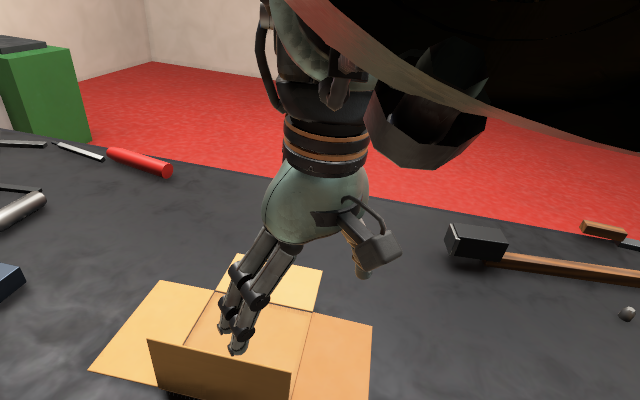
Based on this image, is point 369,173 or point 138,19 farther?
point 138,19

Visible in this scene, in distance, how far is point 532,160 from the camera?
3.615m

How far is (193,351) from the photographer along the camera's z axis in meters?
0.387

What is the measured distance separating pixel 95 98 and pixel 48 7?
1.025 m

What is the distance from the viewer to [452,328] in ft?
1.900

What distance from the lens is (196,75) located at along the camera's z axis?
5032mm

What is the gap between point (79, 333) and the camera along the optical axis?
0.498 m

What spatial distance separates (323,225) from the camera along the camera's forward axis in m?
0.241

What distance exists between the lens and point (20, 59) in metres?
2.192

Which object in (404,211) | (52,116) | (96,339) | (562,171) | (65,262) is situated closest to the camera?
(96,339)

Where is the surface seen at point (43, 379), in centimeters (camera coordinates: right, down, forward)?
(-35.2, 22.8, 44.0)

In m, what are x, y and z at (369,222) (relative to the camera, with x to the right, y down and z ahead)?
(0.117, 0.053, 0.817)

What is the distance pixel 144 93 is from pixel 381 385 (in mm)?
4470

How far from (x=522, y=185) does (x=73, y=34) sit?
5074 millimetres

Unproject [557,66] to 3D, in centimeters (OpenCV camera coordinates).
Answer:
(2.8, -1.6, 4.1)

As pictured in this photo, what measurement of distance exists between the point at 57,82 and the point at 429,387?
3056 millimetres

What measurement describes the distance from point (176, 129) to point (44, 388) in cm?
316.9

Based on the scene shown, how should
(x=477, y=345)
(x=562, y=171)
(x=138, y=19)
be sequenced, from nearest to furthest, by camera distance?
(x=477, y=345) → (x=562, y=171) → (x=138, y=19)

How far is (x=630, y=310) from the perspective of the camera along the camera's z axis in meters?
0.627

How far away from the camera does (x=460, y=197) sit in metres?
2.758

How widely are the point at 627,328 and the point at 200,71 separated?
564.4cm

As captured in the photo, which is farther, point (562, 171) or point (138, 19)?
point (138, 19)
